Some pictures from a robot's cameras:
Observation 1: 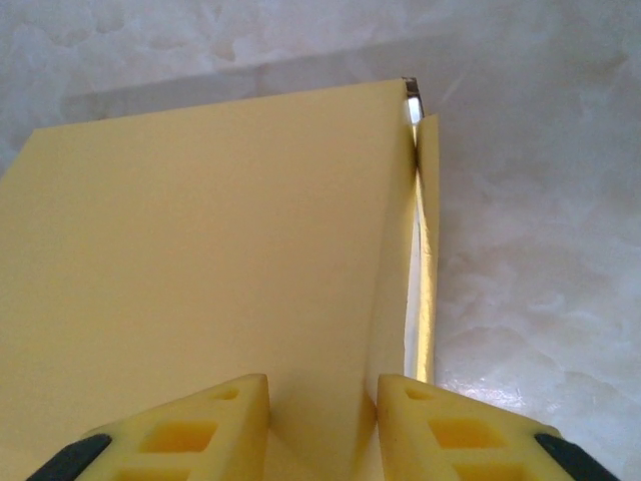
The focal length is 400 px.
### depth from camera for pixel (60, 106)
9.0 inches

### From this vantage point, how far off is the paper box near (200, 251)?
5.2 inches

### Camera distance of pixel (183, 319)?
4.8 inches

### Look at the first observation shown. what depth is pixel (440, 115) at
6.2 inches

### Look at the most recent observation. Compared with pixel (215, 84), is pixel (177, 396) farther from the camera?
No

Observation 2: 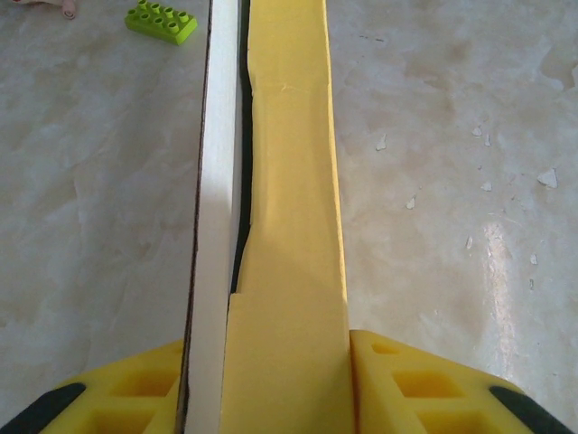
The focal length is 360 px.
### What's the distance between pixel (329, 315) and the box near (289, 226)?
1.0 inches

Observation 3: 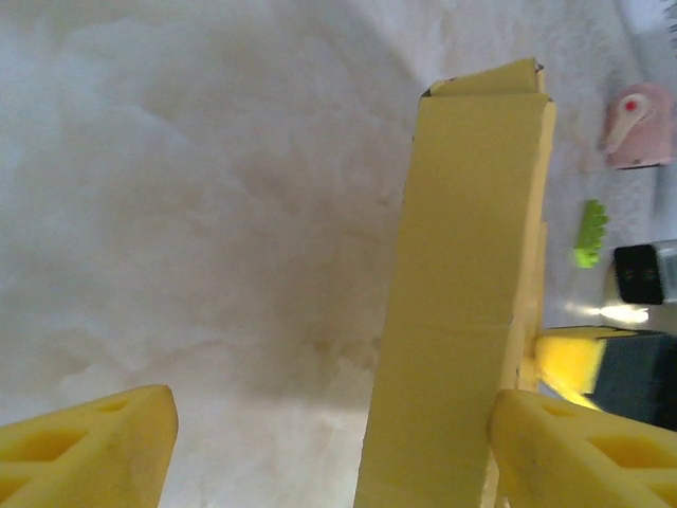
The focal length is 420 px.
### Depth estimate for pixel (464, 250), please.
4.0 inches

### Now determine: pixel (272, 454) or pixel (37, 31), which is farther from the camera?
Pixel (272, 454)

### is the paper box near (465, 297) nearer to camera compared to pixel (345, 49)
Yes

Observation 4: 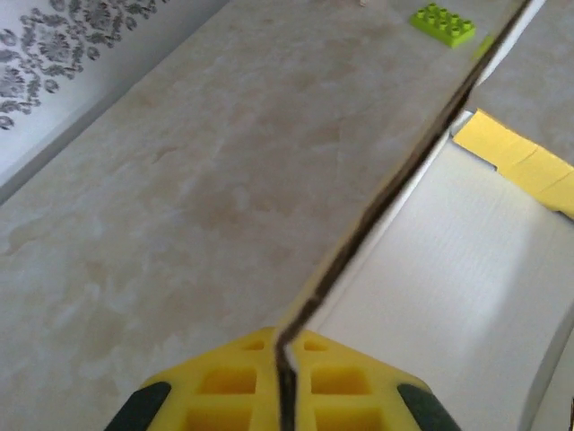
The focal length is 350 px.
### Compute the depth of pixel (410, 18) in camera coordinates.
15.5 inches

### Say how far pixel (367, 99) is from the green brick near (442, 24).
4.9 inches

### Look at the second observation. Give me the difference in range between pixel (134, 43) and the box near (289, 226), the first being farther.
9.5 inches

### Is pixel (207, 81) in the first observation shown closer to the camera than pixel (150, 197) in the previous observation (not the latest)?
No

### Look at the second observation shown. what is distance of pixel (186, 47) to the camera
12.9 inches

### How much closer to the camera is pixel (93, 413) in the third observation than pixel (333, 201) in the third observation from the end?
0.8 inches

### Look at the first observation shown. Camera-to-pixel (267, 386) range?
3.7 inches

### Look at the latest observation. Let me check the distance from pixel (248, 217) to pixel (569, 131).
11.1 inches

